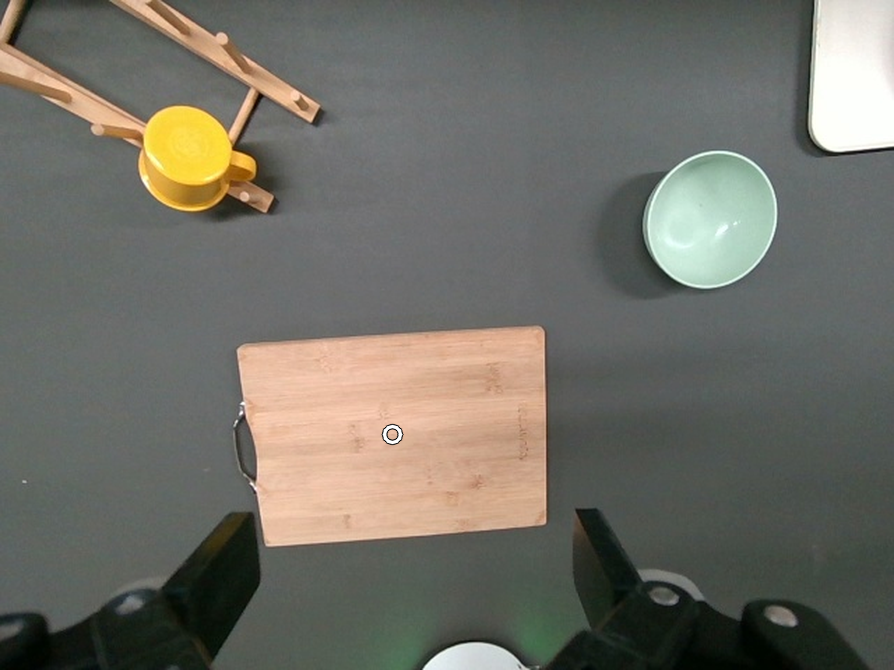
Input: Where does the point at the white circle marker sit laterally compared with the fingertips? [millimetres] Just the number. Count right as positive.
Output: -57
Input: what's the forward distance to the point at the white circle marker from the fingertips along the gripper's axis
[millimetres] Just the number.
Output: 438
